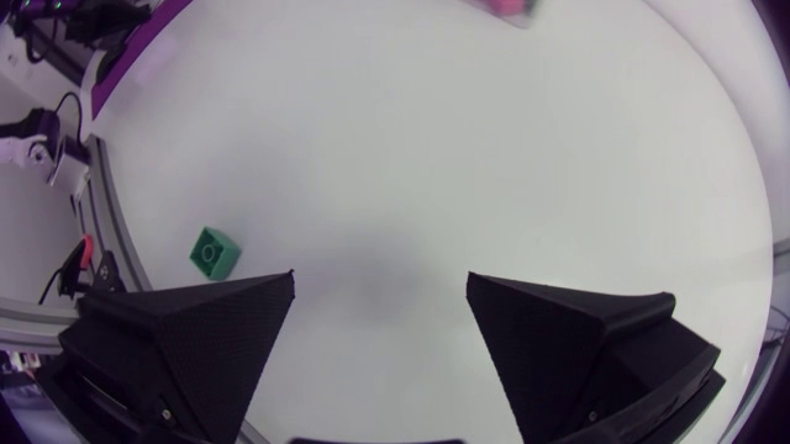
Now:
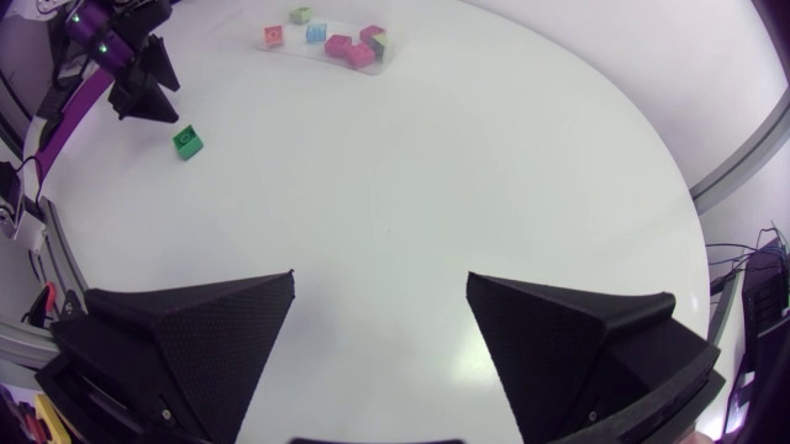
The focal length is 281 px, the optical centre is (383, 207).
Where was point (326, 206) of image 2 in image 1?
[466, 190]
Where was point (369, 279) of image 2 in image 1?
hidden
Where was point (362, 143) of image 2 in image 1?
[513, 112]
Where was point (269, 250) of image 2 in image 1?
[381, 239]
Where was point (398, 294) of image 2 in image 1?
hidden
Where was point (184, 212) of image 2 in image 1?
[262, 168]
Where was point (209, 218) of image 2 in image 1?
[297, 181]
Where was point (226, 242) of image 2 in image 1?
[319, 217]
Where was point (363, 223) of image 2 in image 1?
[510, 223]
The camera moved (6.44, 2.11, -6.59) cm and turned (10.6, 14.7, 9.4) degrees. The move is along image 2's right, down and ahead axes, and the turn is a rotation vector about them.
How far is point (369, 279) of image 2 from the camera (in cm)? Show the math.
Match in image 1: hidden, so can't triangulate
Estimated depth ≈ 24.5 cm
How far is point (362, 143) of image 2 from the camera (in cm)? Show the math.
Match in image 1: (513, 112)
Lens distortion: too large to triangulate
Estimated depth ≈ 30.8 cm
